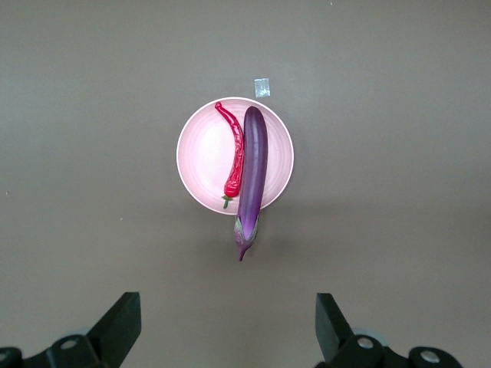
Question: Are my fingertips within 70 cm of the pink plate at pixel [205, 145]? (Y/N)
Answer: Y.

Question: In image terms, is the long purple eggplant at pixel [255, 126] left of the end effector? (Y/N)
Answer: N.

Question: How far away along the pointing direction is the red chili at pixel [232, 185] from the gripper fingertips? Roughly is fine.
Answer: 34 cm.

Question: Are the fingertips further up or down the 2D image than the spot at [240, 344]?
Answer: Up.

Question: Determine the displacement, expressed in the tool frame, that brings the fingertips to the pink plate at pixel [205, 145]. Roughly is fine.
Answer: 6 cm left / 10 cm up / 36 cm forward.

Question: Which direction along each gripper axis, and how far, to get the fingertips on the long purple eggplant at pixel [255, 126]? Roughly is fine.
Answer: 2 cm right / 13 cm up / 31 cm forward.

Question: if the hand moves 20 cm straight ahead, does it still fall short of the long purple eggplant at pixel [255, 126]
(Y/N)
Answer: Y.

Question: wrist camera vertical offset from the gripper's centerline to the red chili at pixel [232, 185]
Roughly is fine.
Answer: 3 cm up.

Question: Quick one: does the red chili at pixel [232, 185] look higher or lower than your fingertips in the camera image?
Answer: Higher.

